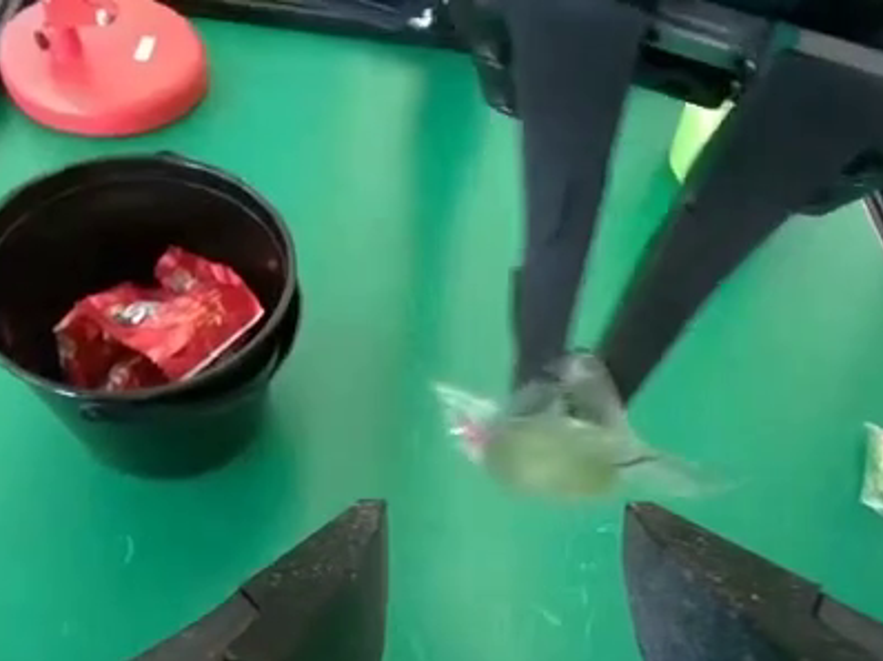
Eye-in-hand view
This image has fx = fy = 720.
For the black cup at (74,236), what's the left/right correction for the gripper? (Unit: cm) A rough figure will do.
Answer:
left by 20 centimetres
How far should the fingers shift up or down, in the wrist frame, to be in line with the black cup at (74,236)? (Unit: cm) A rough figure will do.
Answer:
up by 1 centimetre
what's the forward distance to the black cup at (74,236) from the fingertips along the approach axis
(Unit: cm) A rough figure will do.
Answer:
29 centimetres
